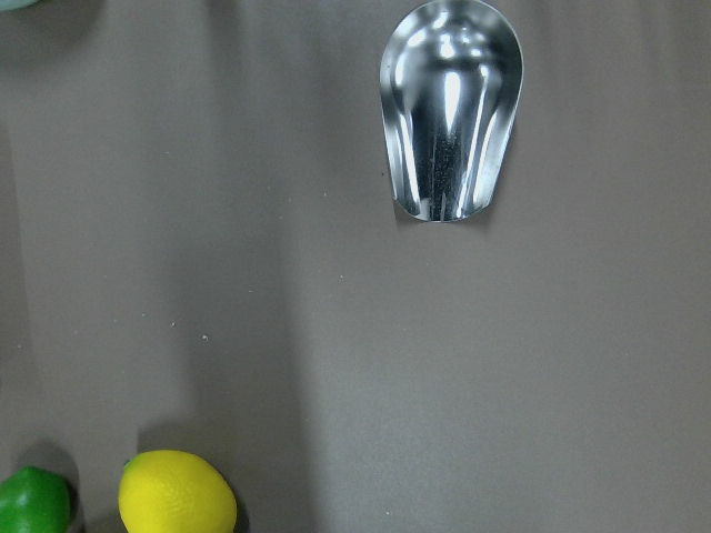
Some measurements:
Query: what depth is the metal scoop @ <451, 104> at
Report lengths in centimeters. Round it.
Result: 36 centimeters
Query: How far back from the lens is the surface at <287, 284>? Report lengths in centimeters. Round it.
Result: 39 centimeters
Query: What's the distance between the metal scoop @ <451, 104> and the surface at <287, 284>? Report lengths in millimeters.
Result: 177 millimeters
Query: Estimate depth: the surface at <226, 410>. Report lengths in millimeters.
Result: 394 millimeters
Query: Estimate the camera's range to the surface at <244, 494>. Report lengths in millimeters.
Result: 394 millimeters
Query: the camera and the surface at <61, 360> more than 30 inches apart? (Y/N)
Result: N
